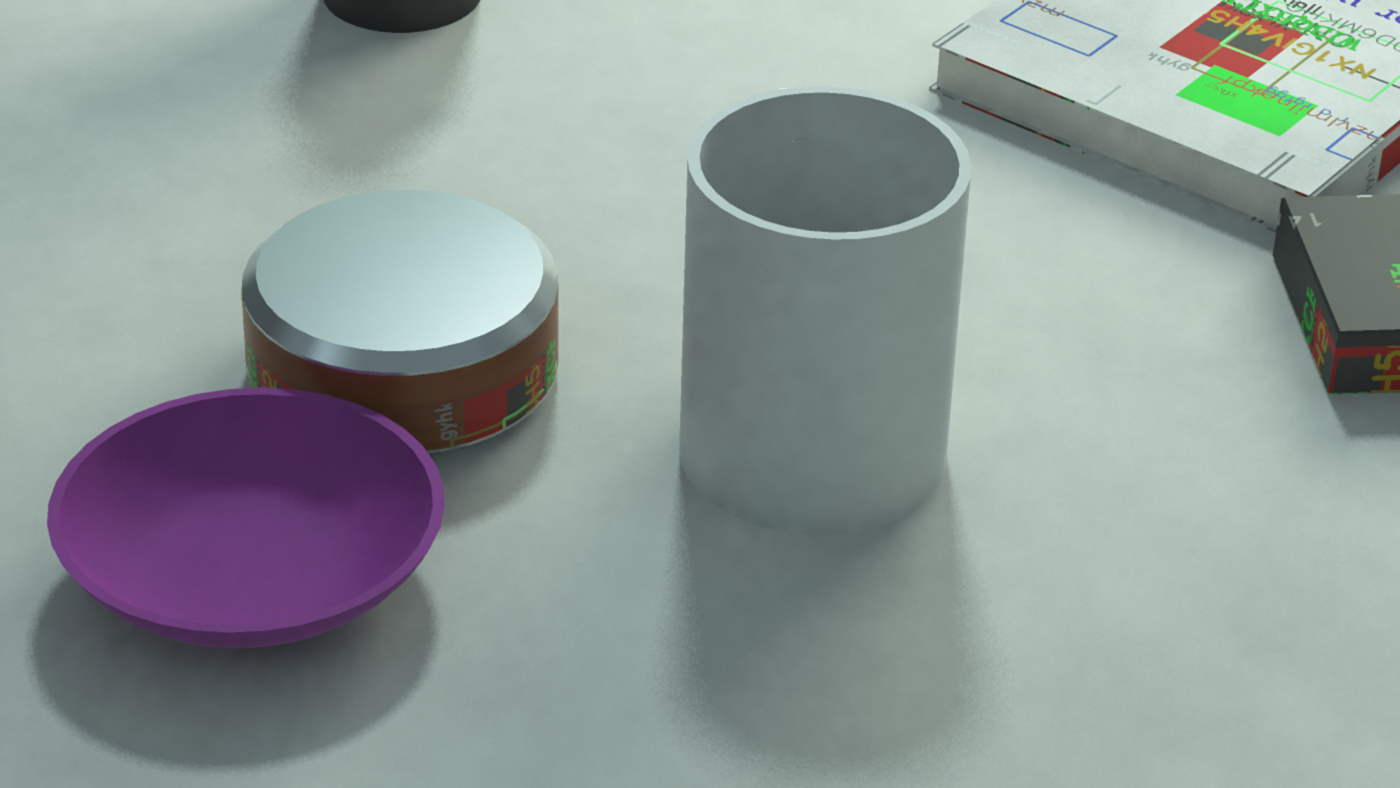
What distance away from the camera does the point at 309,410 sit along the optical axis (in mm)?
892

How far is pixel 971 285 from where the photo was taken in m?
0.982

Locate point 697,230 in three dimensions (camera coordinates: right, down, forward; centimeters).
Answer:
(-0.1, -4.1, 85.8)

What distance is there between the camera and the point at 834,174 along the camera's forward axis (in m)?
0.903

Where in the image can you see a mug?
(821, 314)

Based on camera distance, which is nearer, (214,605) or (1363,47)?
(214,605)

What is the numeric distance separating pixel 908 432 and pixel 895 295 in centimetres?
4.6

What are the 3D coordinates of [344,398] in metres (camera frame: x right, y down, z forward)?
(-0.093, 0.001, 0.895)

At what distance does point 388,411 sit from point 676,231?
0.139m

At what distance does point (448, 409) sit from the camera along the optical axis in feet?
2.948

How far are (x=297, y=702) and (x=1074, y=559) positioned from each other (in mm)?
204

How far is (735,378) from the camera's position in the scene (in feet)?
2.848

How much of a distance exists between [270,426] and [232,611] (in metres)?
0.063

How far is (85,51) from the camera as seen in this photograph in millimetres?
1074

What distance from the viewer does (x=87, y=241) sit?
0.989 m

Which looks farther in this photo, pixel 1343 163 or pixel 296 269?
pixel 1343 163

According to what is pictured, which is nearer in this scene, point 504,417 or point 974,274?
point 504,417

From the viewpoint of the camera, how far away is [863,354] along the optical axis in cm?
85.5

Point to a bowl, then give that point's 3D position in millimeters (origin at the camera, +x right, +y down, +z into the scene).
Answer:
(246, 515), at (-117, 31, 882)
